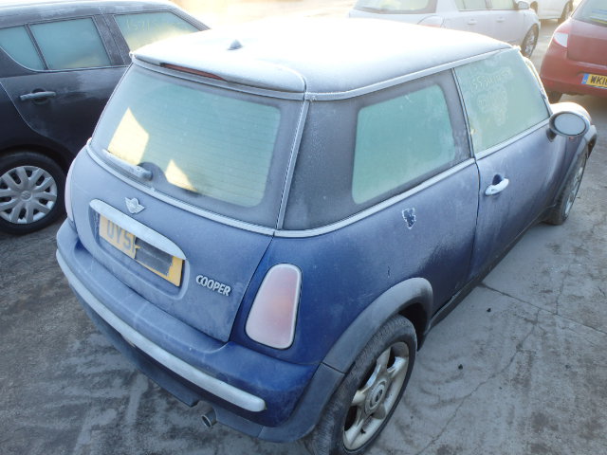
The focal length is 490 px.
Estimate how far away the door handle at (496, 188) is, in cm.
203.2
